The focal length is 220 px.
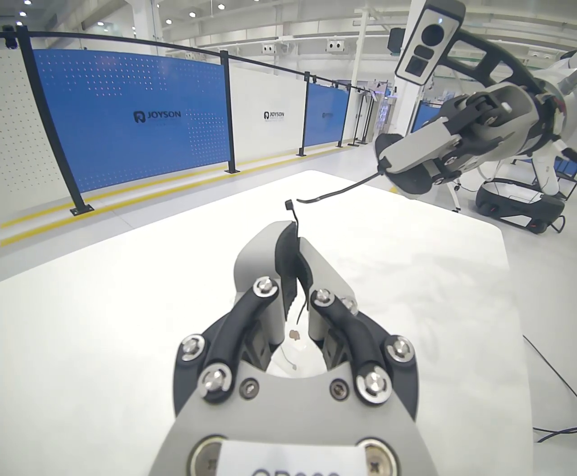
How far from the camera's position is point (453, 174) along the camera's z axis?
18.1 centimetres

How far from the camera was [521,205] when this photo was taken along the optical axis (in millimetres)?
1613

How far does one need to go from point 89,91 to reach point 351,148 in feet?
12.713

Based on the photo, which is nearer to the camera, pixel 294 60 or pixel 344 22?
pixel 344 22

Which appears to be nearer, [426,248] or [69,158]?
[426,248]

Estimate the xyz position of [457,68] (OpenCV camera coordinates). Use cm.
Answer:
(16.2, -16.6, 19.4)

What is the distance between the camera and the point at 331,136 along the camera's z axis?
3.881 metres

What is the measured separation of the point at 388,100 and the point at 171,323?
508.6 cm

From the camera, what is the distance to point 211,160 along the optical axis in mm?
2190

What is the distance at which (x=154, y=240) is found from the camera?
1.209 feet

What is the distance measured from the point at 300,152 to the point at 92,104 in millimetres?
2584

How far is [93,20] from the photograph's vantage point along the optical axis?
3.493 metres

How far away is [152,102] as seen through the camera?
1588 millimetres

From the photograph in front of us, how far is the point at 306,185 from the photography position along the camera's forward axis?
0.638m

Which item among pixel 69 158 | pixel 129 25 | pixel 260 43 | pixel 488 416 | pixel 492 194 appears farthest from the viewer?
pixel 260 43

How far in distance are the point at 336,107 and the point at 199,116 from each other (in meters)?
2.639

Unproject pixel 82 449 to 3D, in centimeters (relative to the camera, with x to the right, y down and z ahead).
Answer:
(-15.8, 15.9, 14.0)
